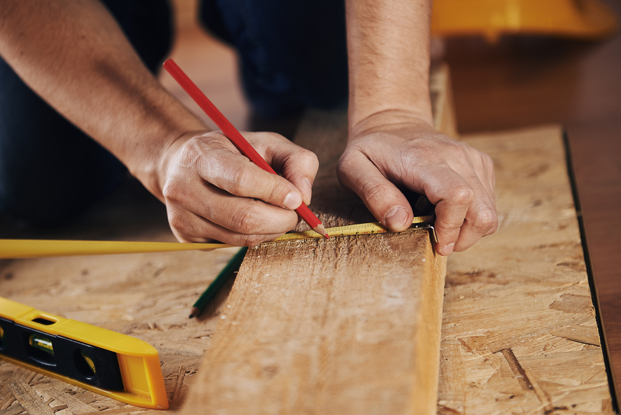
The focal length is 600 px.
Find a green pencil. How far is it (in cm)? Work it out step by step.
Position in the image: (218, 282)
Endpoints: (190, 317), (246, 248)
Span in pixels = √((246 - 190)² + (317 - 248)²) = 89 px
True span ≈ 6.5 cm
Depth = focal length · true span / span in pixels = 600 · 6.5 / 89 = 43.8 cm
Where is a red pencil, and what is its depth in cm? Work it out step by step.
Position in the image: (233, 135)
Endpoints: (166, 60), (329, 238)
Span in pixels = √((329 - 166)² + (238 - 60)²) = 241 px
True span ≈ 14.2 cm
Depth = focal length · true span / span in pixels = 600 · 14.2 / 241 = 35.4 cm
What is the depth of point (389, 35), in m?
0.454
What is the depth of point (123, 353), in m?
0.335
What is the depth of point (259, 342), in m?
0.322
